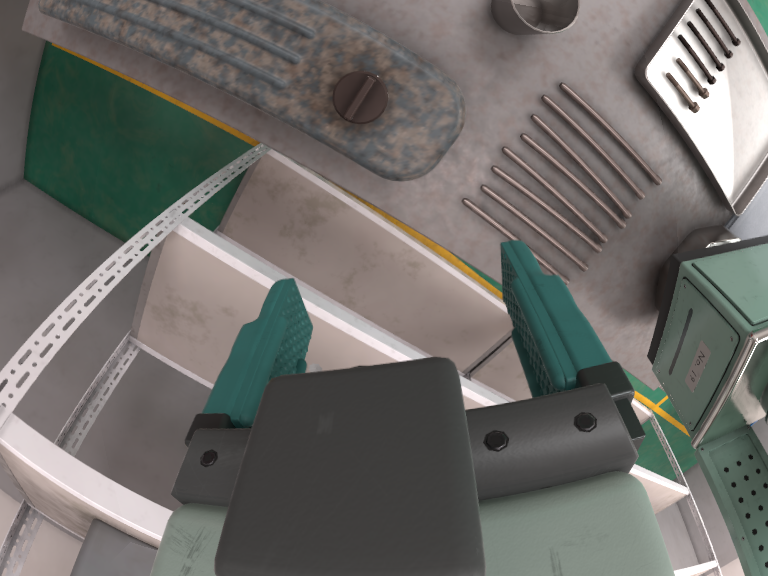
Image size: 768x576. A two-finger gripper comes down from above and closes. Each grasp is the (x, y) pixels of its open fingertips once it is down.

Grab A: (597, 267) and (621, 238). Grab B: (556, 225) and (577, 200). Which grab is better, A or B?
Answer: B

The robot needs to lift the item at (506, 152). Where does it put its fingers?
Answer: [[542, 219], [568, 187]]

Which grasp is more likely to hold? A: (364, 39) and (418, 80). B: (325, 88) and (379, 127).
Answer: B

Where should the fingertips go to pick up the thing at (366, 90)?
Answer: [[334, 68], [385, 125]]

